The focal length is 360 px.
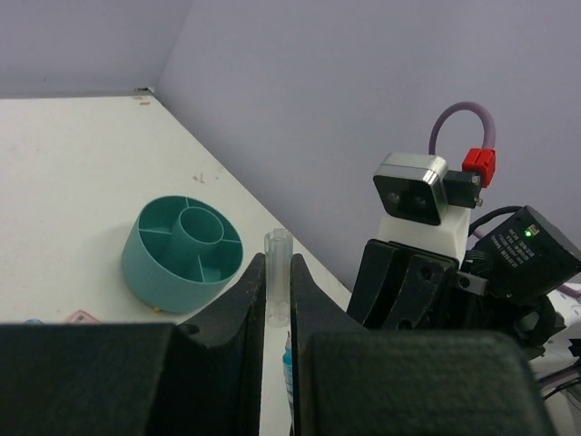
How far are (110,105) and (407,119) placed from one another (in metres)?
0.586

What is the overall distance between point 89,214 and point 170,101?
46.5cm

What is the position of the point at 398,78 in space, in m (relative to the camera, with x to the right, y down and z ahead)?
(0.186, -0.259, 0.641)

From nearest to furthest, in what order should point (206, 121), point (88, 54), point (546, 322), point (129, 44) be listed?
1. point (546, 322)
2. point (88, 54)
3. point (129, 44)
4. point (206, 121)

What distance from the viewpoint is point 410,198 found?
22.0 centimetres

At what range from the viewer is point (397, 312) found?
20.3cm

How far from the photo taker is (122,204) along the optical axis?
22.06 inches

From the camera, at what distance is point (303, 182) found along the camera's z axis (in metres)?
0.786

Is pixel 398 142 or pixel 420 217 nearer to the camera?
pixel 420 217

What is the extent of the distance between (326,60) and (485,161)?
0.554 meters

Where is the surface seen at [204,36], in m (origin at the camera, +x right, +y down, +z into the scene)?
(-0.204, -0.410, 0.782)

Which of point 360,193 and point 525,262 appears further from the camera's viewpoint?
point 360,193

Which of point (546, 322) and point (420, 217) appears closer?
point (420, 217)

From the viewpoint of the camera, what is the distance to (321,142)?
741 mm

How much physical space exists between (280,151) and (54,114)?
42.7 centimetres

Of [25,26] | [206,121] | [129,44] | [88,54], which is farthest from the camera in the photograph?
[206,121]

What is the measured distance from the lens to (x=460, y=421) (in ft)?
0.098

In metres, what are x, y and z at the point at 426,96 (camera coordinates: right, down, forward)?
(0.233, -0.222, 0.630)

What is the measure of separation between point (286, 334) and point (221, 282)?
18.2cm

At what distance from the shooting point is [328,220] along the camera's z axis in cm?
78.9

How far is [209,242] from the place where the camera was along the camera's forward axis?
49.0 cm

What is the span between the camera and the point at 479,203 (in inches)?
8.21

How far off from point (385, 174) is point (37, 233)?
451 millimetres
